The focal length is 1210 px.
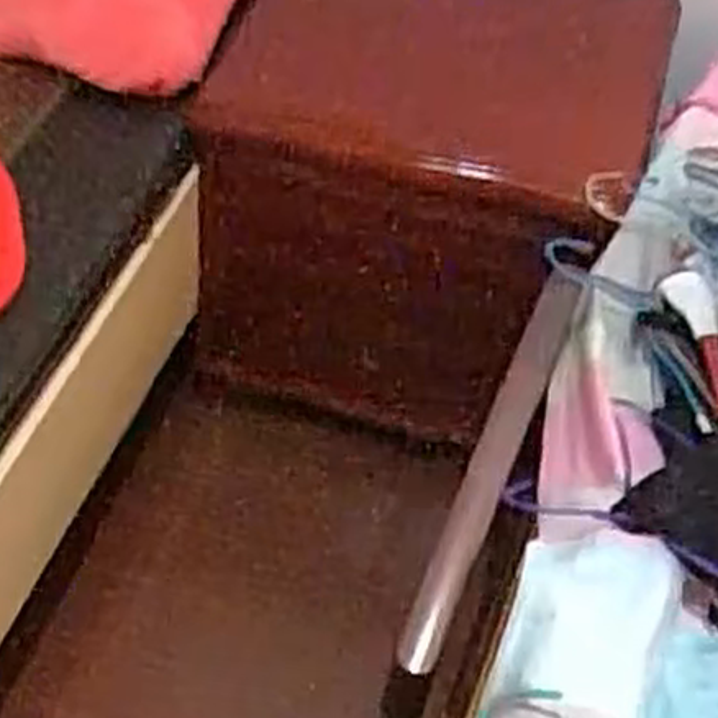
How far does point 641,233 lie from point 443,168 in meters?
0.248

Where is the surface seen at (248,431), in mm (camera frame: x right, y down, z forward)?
(-138, 90, 1497)

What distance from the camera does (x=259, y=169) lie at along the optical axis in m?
1.402

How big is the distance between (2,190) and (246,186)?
0.331 metres

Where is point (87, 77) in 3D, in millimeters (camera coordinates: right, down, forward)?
(-311, -319, 1399)

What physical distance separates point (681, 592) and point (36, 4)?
3.119ft

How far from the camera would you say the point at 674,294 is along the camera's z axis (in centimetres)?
115.9

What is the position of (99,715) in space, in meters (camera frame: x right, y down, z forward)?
(-0.286, 0.395, 1.282)

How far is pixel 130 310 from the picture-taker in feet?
4.936

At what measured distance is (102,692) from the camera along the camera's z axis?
1302 mm

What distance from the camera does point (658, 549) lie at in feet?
2.828

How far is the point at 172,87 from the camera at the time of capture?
138.9cm

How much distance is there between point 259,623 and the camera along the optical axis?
1.377m

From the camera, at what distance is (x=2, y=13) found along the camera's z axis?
1399 millimetres

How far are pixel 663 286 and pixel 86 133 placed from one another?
0.650 metres

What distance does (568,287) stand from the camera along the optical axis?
117.6 centimetres
